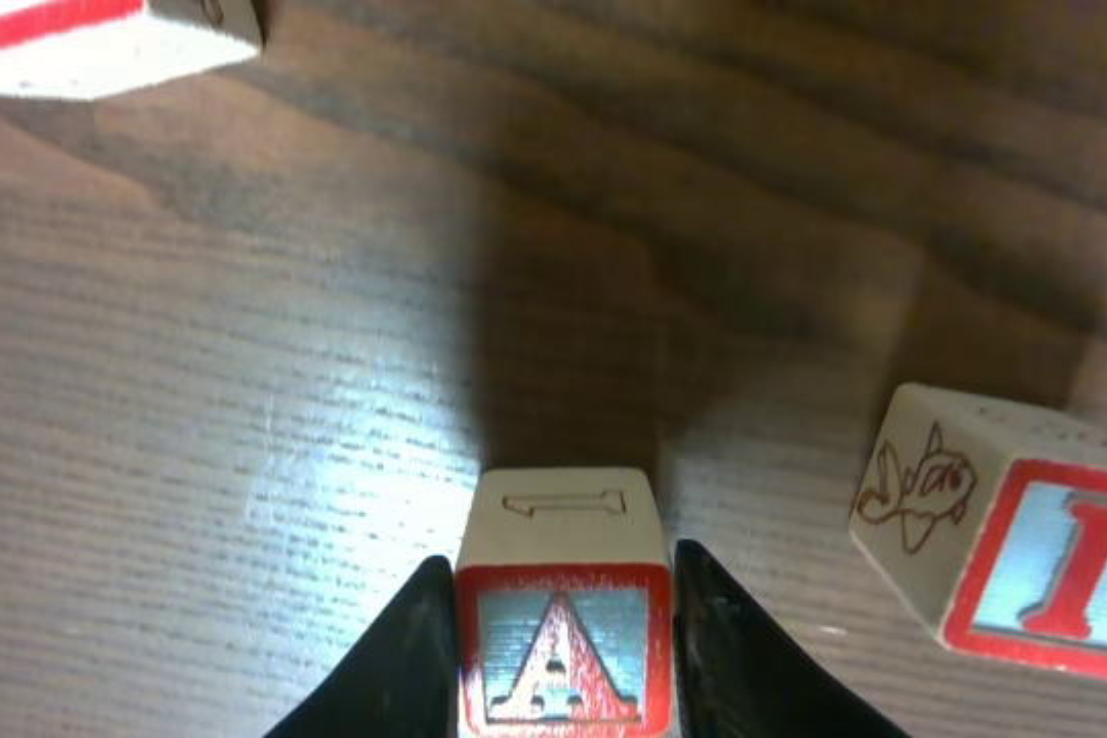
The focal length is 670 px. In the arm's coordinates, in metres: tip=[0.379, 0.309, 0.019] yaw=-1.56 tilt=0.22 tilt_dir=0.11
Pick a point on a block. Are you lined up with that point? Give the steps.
Block: at (564, 575)
Going straight down, the gripper lands at: (546, 610)
Error right in the image ≈ 0.002 m
Error up in the image ≈ 0.010 m
Image right, in the arm's axes = (cos(yaw), sin(yaw)) = (cos(-1.56), sin(-1.56)) = (0.011, -1.000)
Image up, in the arm's axes = (-sin(yaw), cos(yaw)) = (1.000, 0.011)
Move = error right · image right + error up · image up = 0.002 · (0.011, -1.000) + 0.010 · (1.000, 0.011) = (0.010, -0.002) m
Target = tip + move = (0.379, 0.309) + (0.010, -0.002) = (0.389, 0.307) m
Distance to move = √(0.010² + (-0.002)²) = 0.010 m
Lined up (within 0.02 m)? 0.010 < 0.02, so yes
